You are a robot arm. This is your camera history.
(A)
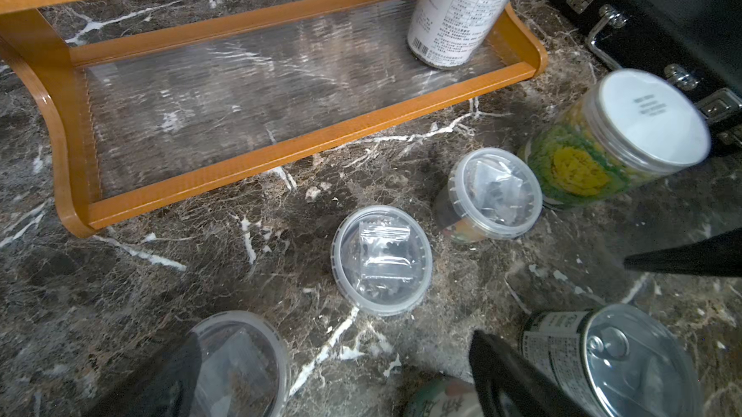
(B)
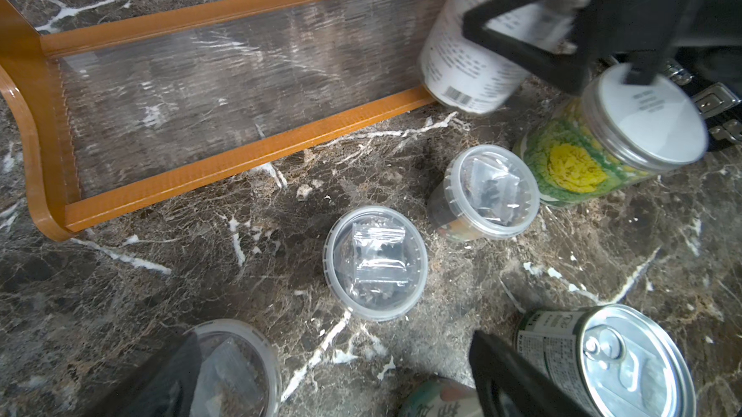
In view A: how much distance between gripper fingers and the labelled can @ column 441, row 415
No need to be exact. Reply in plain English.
The separation between the fingertips and the labelled can @ column 441, row 415 measures 5 in.
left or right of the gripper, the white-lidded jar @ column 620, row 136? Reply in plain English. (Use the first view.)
Aligning the TCP with the white-lidded jar @ column 620, row 136 requires a shift to the right.
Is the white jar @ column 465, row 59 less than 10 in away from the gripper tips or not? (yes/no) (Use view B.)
yes
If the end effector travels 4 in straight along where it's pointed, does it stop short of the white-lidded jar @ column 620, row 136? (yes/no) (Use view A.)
yes
